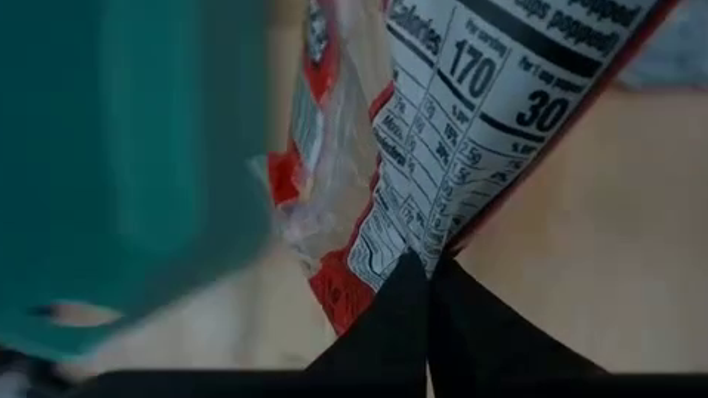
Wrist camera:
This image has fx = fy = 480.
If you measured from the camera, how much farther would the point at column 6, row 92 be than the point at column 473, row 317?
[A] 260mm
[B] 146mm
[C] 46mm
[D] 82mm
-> [A]
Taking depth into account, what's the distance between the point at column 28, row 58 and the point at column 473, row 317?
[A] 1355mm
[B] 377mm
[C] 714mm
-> [B]
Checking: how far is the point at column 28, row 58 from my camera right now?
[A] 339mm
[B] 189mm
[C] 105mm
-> [A]
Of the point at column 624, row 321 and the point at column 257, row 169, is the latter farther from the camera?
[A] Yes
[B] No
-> [A]
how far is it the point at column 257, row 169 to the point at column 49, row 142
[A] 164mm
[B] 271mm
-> [A]
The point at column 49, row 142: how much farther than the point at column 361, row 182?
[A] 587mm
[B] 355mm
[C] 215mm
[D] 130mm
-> [C]
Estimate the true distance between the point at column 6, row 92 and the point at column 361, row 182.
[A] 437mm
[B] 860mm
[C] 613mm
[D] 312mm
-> [D]
